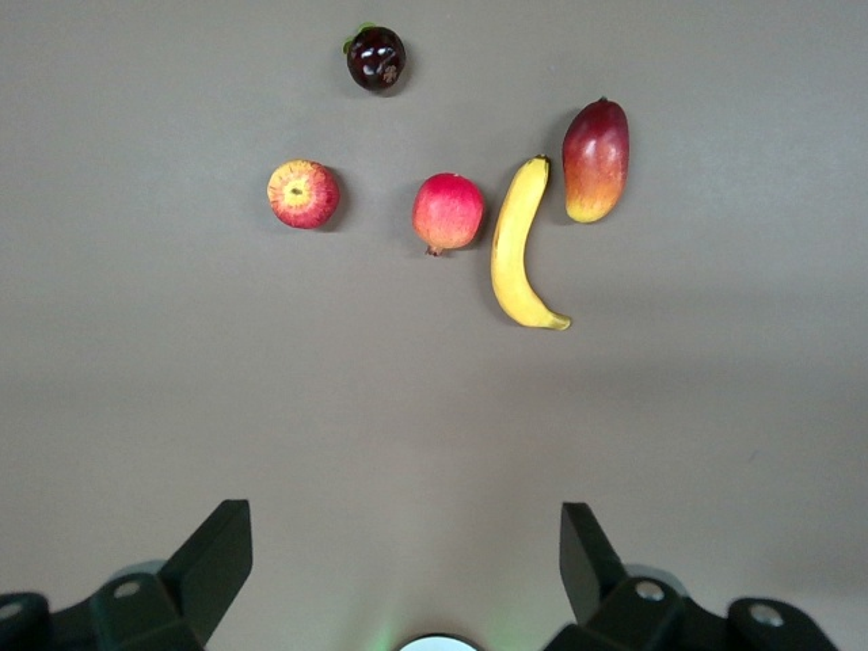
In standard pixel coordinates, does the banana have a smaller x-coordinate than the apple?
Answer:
No
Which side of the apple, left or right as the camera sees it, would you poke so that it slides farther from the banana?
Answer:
Right
